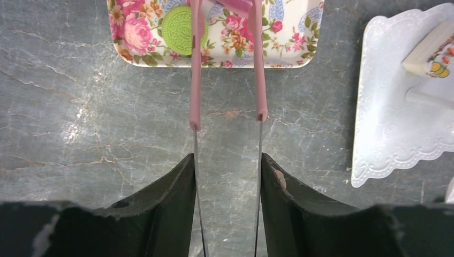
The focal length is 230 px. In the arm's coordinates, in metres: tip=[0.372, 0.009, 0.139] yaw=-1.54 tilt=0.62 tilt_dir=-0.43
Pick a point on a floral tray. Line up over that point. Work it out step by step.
Floral tray: pixel (292, 16)
Where the gripper would land: (194, 110)
Gap right in the picture ≈ 0.114 m
Gap up in the picture ≈ 0.101 m
Picture right, in the arm's axes = (cos(yaw), sin(yaw)) = (cos(-1.54), sin(-1.54)) = (0.031, -1.000)
Picture up, in the arm's axes = (-sin(yaw), cos(yaw)) = (1.000, 0.031)
Move = gap right × picture right + gap up × picture up = 0.114 × (0.031, -1.000) + 0.101 × (1.000, 0.031) = (0.105, -0.111) m
Target = tip + move = (0.372, 0.009) + (0.105, -0.111) = (0.477, -0.102) m
Distance to move = √(0.105² + (-0.111)²) = 0.153 m
Already lined up (within 0.02 m)? 0.153 ≥ 0.02, so no
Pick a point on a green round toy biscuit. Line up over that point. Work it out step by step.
Green round toy biscuit: pixel (177, 35)
Where the gripper would land: (194, 110)
Gap right in the picture ≈ -0.014 m
Gap up in the picture ≈ 0.079 m
Picture right, in the arm's axes = (cos(yaw), sin(yaw)) = (cos(-1.54), sin(-1.54)) = (0.031, -1.000)
Picture up, in the arm's axes = (-sin(yaw), cos(yaw)) = (1.000, 0.031)
Move = gap right × picture right + gap up × picture up = -0.014 × (0.031, -1.000) + 0.079 × (1.000, 0.031) = (0.079, 0.016) m
Target = tip + move = (0.372, 0.009) + (0.079, 0.016) = (0.451, 0.025) m
Distance to move = √(0.079² + 0.016²) = 0.081 m
Already lined up (within 0.02 m)? 0.081 ≥ 0.02, so no
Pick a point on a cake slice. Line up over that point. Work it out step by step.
Cake slice: pixel (428, 61)
Where the gripper would land: (194, 110)
Gap right in the picture ≈ 0.301 m
Gap up in the picture ≈ 0.050 m
Picture right, in the arm's axes = (cos(yaw), sin(yaw)) = (cos(-1.54), sin(-1.54)) = (0.031, -1.000)
Picture up, in the arm's axes = (-sin(yaw), cos(yaw)) = (1.000, 0.031)
Move = gap right × picture right + gap up × picture up = 0.301 × (0.031, -1.000) + 0.050 × (1.000, 0.031) = (0.059, -0.299) m
Target = tip + move = (0.372, 0.009) + (0.059, -0.299) = (0.431, -0.290) m
Distance to move = √(0.059² + (-0.299)²) = 0.305 m
Already lined up (within 0.02 m)? 0.305 ≥ 0.02, so no
